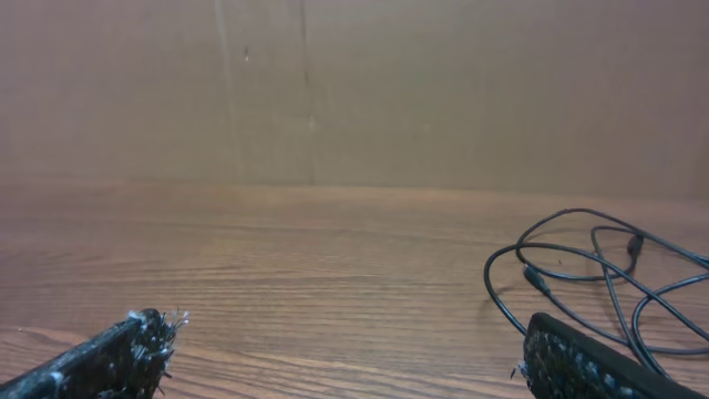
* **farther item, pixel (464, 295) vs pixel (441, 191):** pixel (441, 191)
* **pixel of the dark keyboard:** not in the image
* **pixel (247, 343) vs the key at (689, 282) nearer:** not visible
